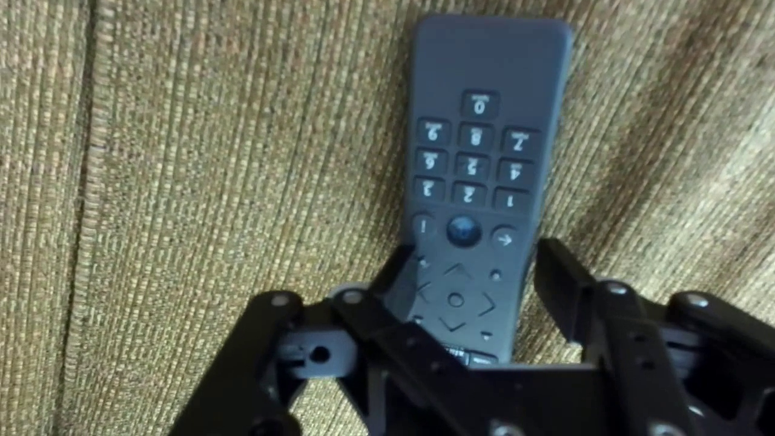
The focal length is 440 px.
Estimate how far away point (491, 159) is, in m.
0.137
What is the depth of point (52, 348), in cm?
17.6
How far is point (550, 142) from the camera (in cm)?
13.5
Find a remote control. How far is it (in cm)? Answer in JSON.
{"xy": [471, 151], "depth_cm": 13.7}
